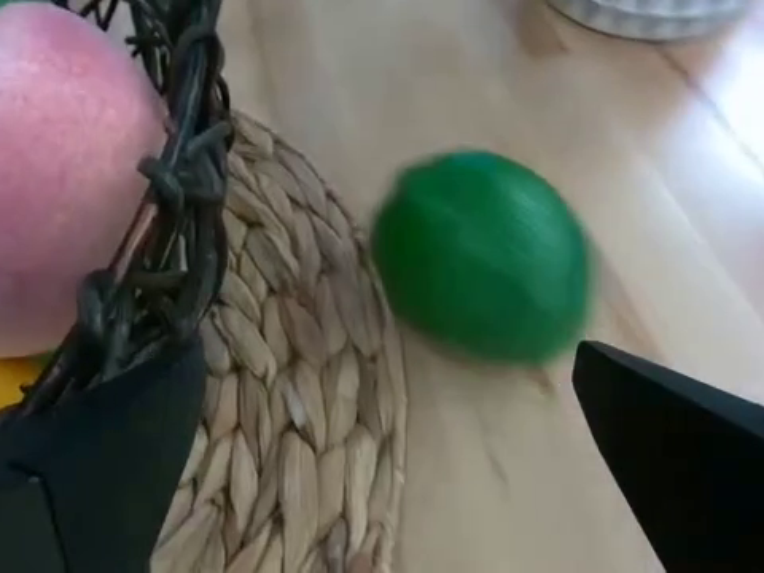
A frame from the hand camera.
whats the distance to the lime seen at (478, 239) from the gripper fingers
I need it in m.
0.076 m
